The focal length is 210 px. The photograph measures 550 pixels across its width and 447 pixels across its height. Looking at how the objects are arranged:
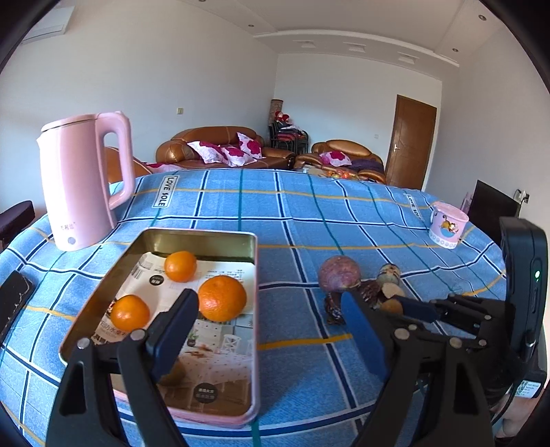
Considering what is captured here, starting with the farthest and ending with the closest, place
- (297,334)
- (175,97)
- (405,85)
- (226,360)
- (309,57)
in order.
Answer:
(309,57), (405,85), (175,97), (297,334), (226,360)

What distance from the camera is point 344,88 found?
3.226 m

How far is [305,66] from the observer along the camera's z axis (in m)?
3.298

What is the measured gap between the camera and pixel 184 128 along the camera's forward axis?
7.810 ft

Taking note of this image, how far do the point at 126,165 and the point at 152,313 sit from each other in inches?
9.71

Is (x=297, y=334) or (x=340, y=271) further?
(x=340, y=271)

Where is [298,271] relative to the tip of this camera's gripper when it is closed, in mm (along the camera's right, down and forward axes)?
(38, 11, 133)

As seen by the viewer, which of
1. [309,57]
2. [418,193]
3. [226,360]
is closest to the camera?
[226,360]

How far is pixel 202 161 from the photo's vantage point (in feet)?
6.953

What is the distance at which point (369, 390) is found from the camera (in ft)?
0.411

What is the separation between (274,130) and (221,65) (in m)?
1.675

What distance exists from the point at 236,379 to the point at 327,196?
396mm

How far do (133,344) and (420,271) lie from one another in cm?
36.8

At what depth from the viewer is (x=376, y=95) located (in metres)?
3.019

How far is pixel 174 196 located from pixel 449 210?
604mm

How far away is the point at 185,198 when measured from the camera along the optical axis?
1.245 ft

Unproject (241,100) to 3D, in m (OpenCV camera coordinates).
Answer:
(-0.474, -2.343, 3.090)

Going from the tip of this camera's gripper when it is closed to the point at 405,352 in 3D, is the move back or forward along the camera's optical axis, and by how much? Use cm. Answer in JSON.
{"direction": "back", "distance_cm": 7.4}

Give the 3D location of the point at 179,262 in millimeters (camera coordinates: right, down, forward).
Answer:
(-97, 30, 212)

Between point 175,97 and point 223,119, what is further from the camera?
point 223,119

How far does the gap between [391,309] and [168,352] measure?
0.186m

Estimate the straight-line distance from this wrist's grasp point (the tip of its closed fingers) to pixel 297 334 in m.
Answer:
0.081

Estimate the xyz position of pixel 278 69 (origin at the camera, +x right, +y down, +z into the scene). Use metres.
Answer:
(0.215, -3.622, 3.538)

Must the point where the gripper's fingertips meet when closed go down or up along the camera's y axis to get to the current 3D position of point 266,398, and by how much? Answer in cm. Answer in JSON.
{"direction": "down", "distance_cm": 8.9}

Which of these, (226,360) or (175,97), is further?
(175,97)

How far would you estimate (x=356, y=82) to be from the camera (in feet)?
10.037

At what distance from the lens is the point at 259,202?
39.7 centimetres
